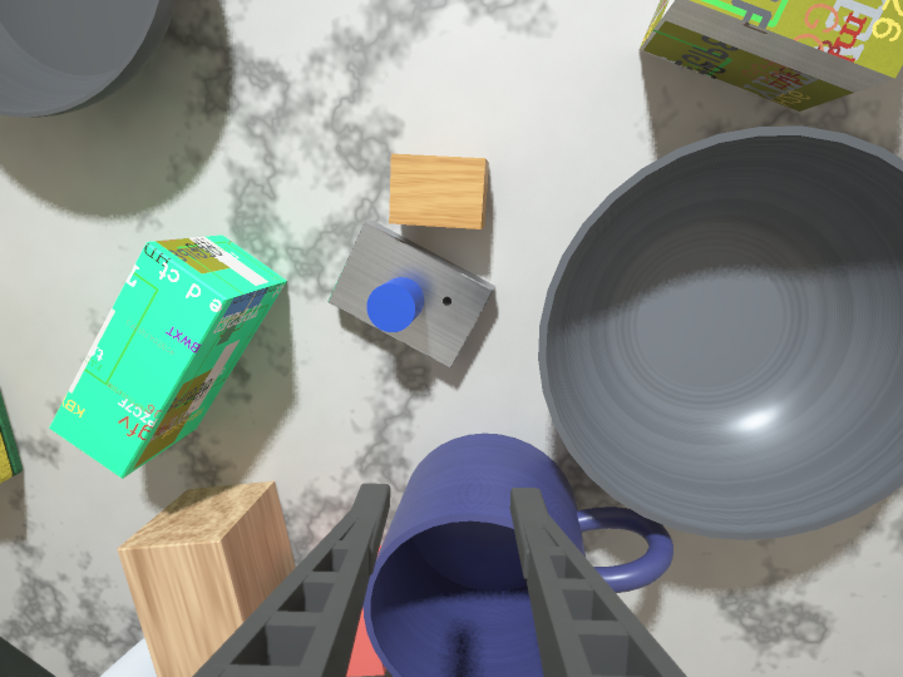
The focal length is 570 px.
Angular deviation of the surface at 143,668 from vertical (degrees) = 6
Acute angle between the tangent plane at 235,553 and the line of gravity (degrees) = 0
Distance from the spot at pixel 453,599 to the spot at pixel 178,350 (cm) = 18.1
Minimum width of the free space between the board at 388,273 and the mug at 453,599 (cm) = 4.0
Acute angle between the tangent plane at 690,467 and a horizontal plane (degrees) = 56
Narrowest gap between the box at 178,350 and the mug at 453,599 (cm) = 10.7
